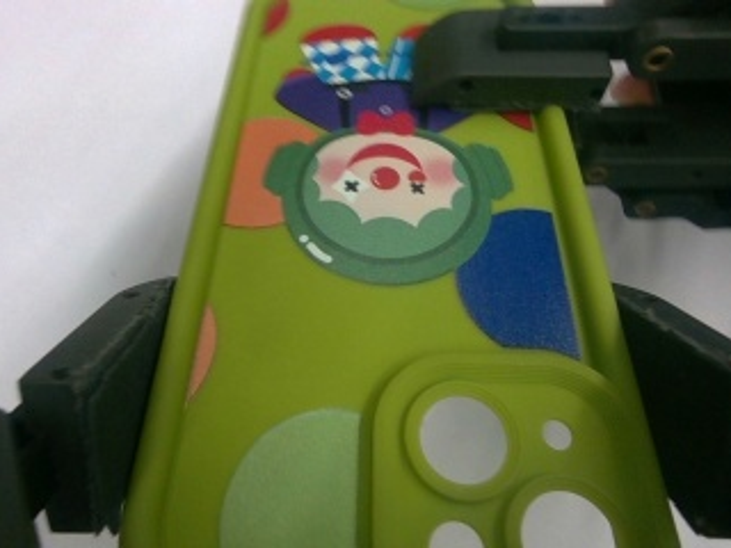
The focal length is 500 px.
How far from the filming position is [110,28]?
0.228 metres

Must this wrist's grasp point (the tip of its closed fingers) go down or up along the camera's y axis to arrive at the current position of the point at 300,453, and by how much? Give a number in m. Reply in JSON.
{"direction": "down", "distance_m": 0.018}

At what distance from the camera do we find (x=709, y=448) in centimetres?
6.4

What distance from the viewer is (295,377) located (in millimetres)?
74

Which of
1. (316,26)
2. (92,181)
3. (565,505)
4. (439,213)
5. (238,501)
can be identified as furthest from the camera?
(92,181)

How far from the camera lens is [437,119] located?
0.099 metres

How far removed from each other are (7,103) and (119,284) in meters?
0.102

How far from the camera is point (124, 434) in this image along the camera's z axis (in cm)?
6.5

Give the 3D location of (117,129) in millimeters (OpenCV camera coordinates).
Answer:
(-107, -62, 206)

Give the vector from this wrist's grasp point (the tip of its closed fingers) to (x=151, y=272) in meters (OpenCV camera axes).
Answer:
(-0.084, -0.008, 0.069)

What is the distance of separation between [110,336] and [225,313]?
18mm

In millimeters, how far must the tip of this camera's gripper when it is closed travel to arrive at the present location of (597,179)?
67

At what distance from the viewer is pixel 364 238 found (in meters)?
0.086

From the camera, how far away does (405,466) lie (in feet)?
0.222

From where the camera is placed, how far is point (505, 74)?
0.092 metres

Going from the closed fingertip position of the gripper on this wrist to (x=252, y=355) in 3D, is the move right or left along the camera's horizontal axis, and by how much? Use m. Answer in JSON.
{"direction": "left", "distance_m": 0.020}

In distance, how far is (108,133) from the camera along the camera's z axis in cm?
20.5

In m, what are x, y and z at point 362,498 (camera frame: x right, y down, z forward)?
(-0.001, 0.030, 0.067)

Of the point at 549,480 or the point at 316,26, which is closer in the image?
the point at 549,480

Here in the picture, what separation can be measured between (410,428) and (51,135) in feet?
0.677

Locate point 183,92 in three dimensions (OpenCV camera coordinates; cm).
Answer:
(-8.2, -8.2, 21.9)

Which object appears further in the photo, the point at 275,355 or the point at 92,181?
the point at 92,181

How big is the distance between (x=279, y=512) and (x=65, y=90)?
0.220 metres

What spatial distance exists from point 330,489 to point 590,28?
0.299 feet

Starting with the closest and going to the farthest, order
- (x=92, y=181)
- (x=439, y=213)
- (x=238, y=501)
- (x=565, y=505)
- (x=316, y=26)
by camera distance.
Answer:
1. (x=238, y=501)
2. (x=439, y=213)
3. (x=316, y=26)
4. (x=565, y=505)
5. (x=92, y=181)

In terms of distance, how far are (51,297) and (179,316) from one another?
128mm

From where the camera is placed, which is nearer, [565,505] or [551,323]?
[551,323]
